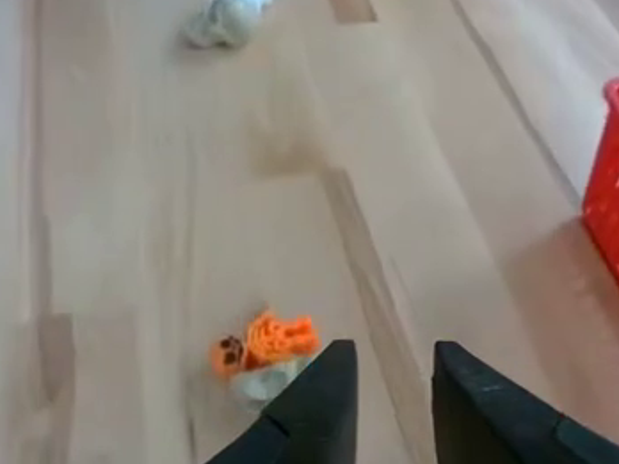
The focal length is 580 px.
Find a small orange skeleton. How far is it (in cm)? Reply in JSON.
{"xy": [280, 340], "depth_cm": 18.5}
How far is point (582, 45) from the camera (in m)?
0.307
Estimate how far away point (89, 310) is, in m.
0.195
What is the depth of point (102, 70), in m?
0.260
